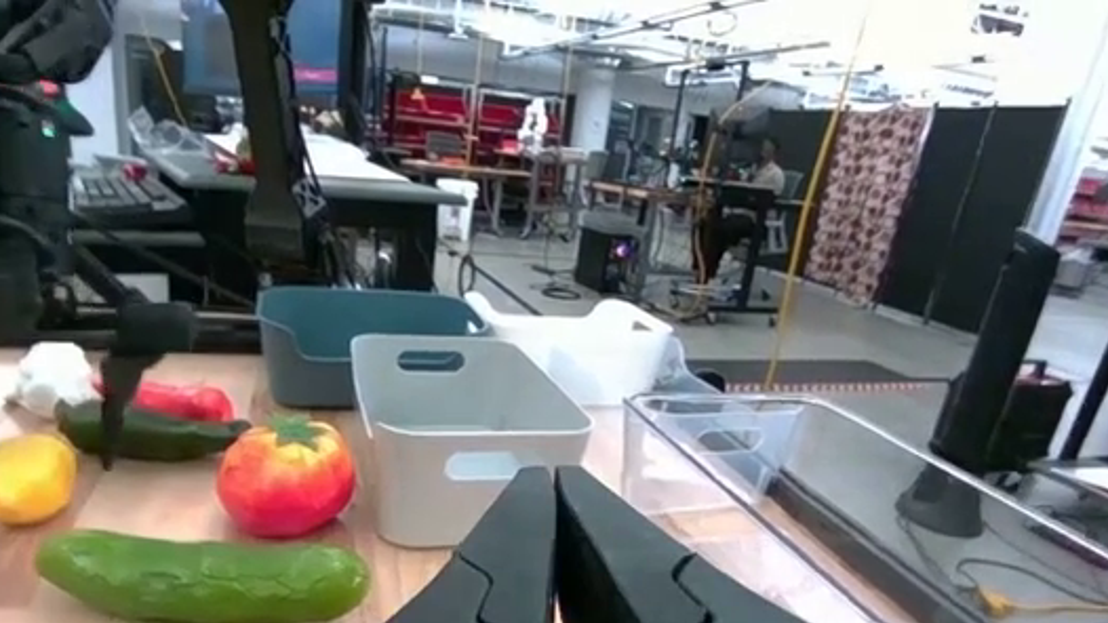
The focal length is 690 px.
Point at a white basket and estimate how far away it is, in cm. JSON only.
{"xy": [451, 413], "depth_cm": 58.9}
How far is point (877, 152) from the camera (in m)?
4.76
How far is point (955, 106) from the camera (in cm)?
429.4
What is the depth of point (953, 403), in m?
2.52
